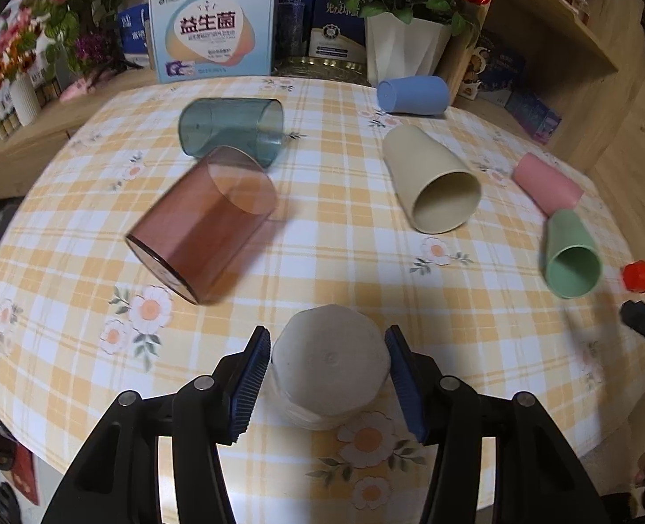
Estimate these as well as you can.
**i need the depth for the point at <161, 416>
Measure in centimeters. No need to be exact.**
~6 cm

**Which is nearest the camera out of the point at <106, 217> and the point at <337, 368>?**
the point at <337, 368>

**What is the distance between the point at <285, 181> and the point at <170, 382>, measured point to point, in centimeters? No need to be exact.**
~20 cm

